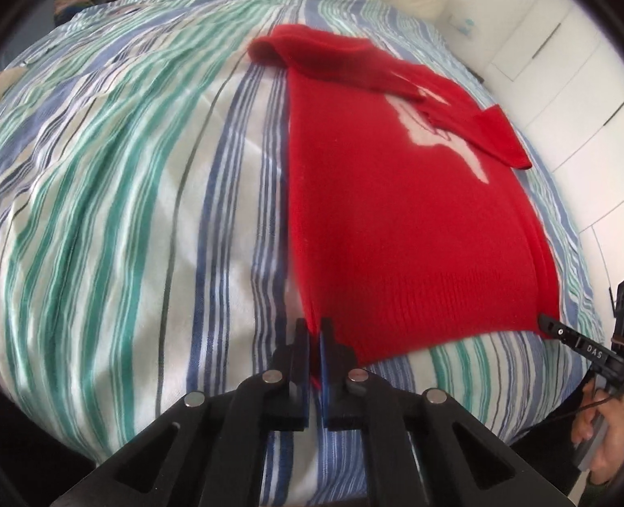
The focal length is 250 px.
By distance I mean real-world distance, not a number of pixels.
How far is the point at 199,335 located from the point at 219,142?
0.108 metres

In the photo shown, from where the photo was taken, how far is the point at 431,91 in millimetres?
303

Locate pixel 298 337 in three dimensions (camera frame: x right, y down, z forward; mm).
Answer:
(-5, 33, 96)

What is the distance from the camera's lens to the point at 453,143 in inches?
9.06

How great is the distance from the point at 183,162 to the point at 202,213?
0.122 ft

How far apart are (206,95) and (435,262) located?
7.78 inches

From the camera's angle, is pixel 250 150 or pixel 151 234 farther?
pixel 250 150

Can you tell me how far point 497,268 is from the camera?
0.157 m

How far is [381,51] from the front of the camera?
29.9cm

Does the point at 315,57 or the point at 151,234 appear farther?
the point at 315,57

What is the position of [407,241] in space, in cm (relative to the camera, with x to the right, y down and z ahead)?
(5.6, -0.7, 13.9)

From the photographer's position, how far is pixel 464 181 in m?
0.192

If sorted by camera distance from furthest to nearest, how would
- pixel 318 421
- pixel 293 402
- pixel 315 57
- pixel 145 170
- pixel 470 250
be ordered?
pixel 315 57, pixel 470 250, pixel 145 170, pixel 318 421, pixel 293 402

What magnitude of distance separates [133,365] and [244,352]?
48 millimetres

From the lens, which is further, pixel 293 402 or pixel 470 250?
pixel 470 250

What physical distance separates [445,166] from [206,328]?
0.716ft

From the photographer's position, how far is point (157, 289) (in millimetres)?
89

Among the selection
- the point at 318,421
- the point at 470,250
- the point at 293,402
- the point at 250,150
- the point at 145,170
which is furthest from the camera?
the point at 470,250

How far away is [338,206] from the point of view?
13.4 centimetres

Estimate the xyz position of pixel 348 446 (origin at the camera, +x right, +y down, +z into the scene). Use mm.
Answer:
(17, 86, 86)

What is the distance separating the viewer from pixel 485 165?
0.236 metres

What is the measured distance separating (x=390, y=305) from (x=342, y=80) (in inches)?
9.14

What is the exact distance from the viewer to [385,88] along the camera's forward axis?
0.243 meters
